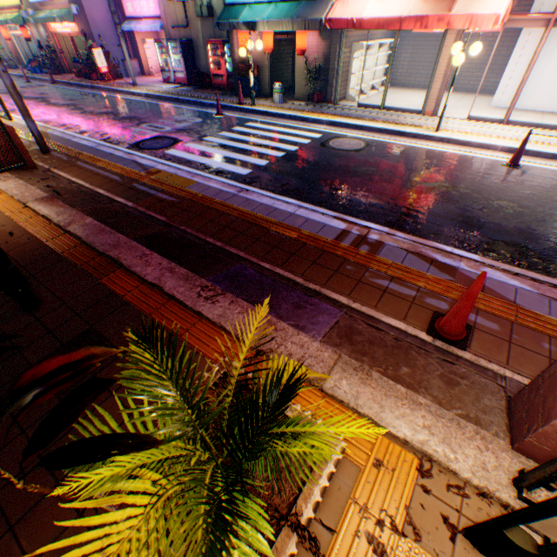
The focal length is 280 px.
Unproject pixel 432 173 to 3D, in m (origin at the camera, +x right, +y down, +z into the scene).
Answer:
(3.83, -2.60, 6.90)

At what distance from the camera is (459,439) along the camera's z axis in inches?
81.3

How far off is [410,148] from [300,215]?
557cm

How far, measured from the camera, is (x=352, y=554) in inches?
65.2

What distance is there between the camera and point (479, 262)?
4.31m

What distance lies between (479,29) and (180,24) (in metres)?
15.4

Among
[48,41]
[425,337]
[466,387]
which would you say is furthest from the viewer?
[48,41]

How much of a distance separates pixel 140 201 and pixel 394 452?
5742mm

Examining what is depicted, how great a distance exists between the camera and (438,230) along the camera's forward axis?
5.00 m

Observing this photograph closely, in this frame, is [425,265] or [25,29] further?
[25,29]

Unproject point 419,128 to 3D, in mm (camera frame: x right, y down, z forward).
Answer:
(4654, -4940, 9164)

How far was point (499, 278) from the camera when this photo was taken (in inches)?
146

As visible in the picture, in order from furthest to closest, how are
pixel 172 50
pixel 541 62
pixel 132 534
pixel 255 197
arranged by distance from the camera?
pixel 172 50, pixel 541 62, pixel 255 197, pixel 132 534

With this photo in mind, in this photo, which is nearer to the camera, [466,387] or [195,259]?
[466,387]

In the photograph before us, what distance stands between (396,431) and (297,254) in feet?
8.62

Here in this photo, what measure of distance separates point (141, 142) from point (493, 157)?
1057cm

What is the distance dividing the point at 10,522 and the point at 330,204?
5.76 metres

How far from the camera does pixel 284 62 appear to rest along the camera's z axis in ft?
48.2

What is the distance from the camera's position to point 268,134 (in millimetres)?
9625

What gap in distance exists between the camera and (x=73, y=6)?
16.6 meters

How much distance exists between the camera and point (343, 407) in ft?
7.53

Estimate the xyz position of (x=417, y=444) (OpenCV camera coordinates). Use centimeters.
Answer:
(102, 122, 205)

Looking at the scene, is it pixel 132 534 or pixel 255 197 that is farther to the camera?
pixel 255 197
